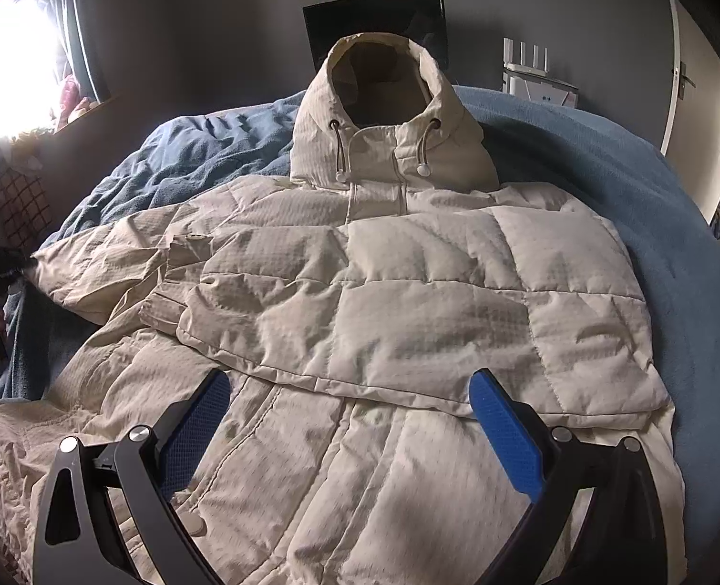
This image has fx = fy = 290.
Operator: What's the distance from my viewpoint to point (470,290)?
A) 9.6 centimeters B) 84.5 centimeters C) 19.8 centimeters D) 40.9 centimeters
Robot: C
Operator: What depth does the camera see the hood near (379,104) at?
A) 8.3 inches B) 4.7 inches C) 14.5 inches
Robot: C
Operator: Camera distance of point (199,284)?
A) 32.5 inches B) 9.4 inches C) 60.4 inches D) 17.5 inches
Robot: B
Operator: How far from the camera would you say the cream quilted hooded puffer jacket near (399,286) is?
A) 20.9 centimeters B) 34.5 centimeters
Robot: A
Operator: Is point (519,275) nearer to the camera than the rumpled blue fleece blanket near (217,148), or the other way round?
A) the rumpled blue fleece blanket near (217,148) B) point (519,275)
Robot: B
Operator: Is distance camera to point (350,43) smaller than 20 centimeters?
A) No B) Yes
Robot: A
